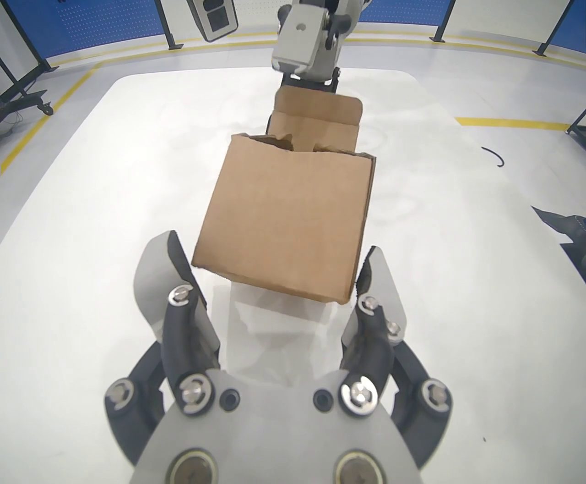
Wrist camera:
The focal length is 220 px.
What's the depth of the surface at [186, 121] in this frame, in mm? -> 318 mm.
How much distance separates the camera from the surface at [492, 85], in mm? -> 1685 mm.
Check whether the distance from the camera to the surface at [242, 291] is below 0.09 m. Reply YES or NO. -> NO.
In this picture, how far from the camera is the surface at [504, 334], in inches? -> 6.4 in.
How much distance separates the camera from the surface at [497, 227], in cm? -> 21.8 cm.
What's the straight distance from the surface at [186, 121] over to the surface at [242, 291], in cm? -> 28.4 cm.
